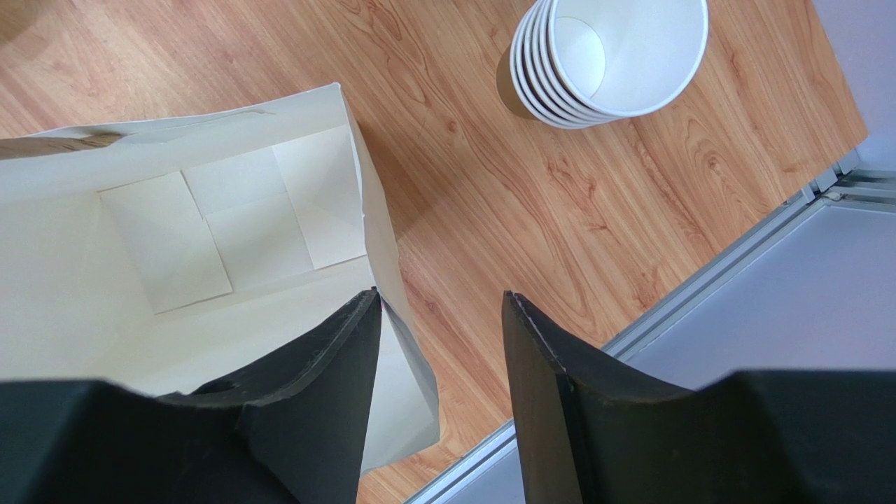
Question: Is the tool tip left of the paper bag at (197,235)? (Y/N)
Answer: N

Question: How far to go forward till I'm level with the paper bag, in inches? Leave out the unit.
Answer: 6.4

